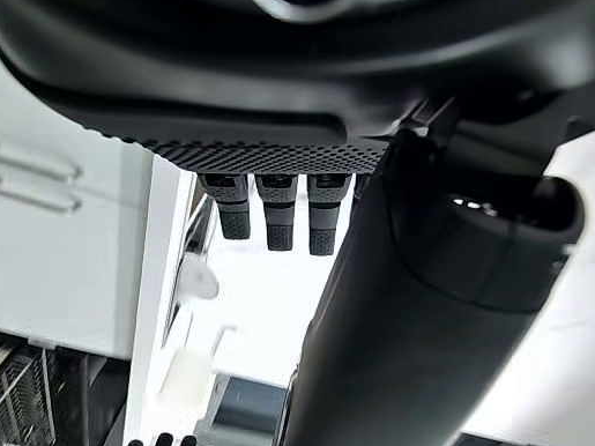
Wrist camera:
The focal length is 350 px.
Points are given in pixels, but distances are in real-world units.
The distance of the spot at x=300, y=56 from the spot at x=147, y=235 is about 578 mm.
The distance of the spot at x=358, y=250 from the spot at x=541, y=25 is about 41 mm.
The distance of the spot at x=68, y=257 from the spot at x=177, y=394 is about 629 mm.
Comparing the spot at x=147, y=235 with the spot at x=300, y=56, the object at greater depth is the spot at x=147, y=235.
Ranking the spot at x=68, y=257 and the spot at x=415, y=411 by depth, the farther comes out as the spot at x=68, y=257.
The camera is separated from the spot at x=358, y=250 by 66 mm.
